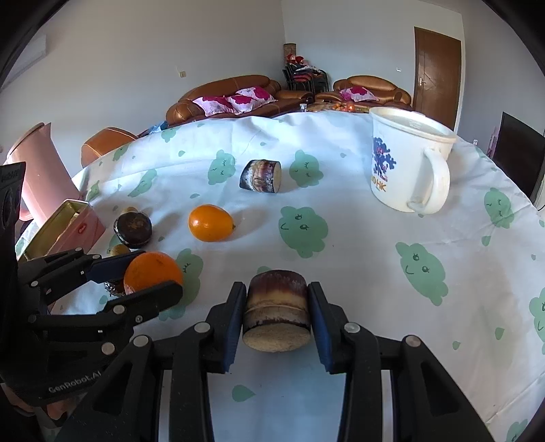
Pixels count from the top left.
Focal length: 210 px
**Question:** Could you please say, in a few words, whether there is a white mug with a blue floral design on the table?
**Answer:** Yes, there is.

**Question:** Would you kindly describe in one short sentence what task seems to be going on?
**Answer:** Black robotic grippers seem to be grasping items on a table, including a rounded brown-and-tan object.

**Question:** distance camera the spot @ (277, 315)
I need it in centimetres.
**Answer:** 9.2 cm.

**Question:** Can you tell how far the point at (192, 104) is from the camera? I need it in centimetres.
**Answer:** 199.2 cm.

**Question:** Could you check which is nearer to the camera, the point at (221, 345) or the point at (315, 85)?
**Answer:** The point at (221, 345).

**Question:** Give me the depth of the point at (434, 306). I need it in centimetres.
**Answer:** 11.8 cm.

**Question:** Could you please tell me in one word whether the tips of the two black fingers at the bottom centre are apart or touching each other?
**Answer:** Apart

